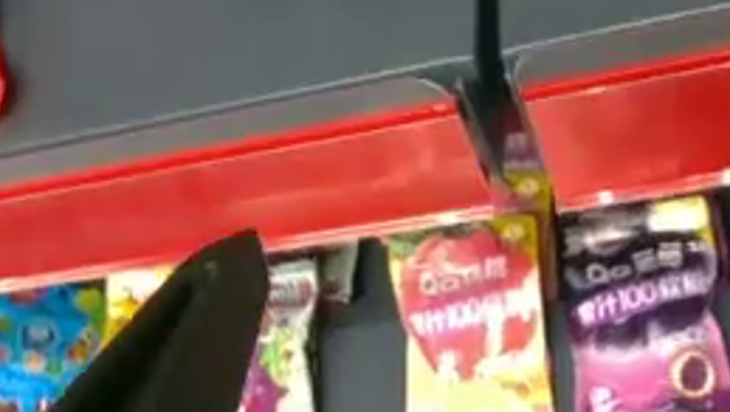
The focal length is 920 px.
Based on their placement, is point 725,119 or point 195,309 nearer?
point 195,309

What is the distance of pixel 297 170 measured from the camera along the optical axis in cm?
28.5

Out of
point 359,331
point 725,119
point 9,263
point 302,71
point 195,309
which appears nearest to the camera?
point 195,309

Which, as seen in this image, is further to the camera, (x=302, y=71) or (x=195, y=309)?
(x=302, y=71)

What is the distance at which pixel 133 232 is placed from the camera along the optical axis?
1.046 feet

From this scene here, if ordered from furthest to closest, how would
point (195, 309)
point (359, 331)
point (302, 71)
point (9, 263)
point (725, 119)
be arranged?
point (359, 331) → point (9, 263) → point (302, 71) → point (725, 119) → point (195, 309)

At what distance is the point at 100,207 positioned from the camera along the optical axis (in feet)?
1.038

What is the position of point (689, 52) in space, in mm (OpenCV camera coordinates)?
(82, -39, 229)

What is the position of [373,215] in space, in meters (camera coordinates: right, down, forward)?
(0.003, 0.004, 0.288)

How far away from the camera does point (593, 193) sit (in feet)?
0.839

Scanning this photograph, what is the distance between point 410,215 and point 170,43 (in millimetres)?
93

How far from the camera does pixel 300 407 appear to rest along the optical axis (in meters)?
0.687

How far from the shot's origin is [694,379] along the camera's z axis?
56.8 cm

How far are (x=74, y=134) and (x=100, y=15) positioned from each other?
0.046m

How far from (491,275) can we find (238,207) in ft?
1.216

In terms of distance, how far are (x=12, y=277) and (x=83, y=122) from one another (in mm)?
70

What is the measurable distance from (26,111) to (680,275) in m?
0.422

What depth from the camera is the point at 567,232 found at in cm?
65.7

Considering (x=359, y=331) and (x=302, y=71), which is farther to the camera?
(x=359, y=331)

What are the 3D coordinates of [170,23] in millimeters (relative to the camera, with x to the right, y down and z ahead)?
(-58, -56, 316)

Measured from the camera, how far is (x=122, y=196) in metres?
0.310

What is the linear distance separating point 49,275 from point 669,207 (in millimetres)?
425

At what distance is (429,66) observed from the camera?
0.854ft
